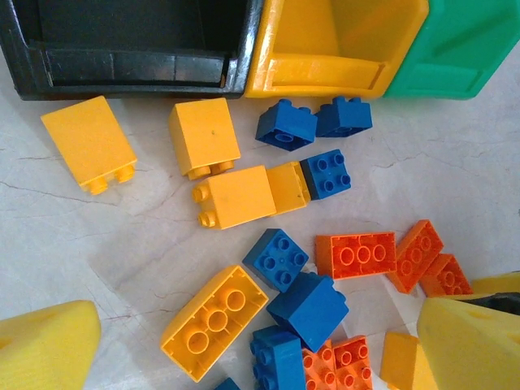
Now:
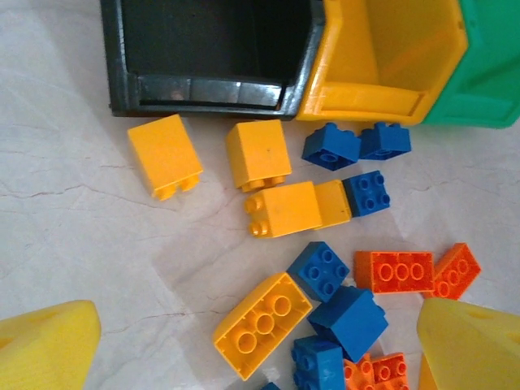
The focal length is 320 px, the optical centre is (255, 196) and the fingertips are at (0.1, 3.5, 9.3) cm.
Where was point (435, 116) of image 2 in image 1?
[397, 88]
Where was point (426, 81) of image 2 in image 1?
[386, 51]
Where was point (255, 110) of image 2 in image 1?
[196, 88]
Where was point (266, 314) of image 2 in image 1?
[219, 310]
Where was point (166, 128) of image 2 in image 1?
[89, 112]
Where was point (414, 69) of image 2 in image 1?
[374, 37]
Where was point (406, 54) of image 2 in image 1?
[366, 20]
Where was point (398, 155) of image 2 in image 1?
[359, 132]
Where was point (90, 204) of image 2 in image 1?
[9, 203]
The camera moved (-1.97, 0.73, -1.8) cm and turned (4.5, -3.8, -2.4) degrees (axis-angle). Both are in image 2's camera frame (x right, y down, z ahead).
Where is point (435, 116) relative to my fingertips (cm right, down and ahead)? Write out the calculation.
Match in image 1: (397, 88)
Lens distortion: small, but there's too little parallax to triangulate reliably
Depth by eye ≈ 26.7 cm
Right of the camera ≈ 15.2 cm
Down from the camera ≈ -6.7 cm
From the fingertips = (right, down, depth) - fingertips = (15.2, -6.7, 26.7) - (0.1, 3.5, 9.3) = (15.1, -10.2, 17.4) cm
Between the fingers? no
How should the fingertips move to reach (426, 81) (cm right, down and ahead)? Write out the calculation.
Match in image 1: (386, 51)
Lens distortion: small
Without the rotation = (386, 51) rotated by (-4.5, 3.8, 2.4) degrees = (412, 82)
Shift in x = 412 - 426 = -14 px
Pixels from centre = 412 - 255 = 157 px
Depth = (focal length * move right - pixels from centre * move ahead) / shift = (320 * (-1.97) - 157 * (-1.8)) / (-14) = (-630.4 - (-282.6)) / (-14) = -347.8 / (-14) = 24.8 cm
Right of the camera ≈ 13.4 cm
Down from the camera ≈ -9.0 cm
From the fingertips = (right, down, depth) - fingertips = (13.4, -9.0, 24.8) - (0.1, 3.5, 9.3) = (13.3, -12.5, 15.5) cm
Between the fingers? no
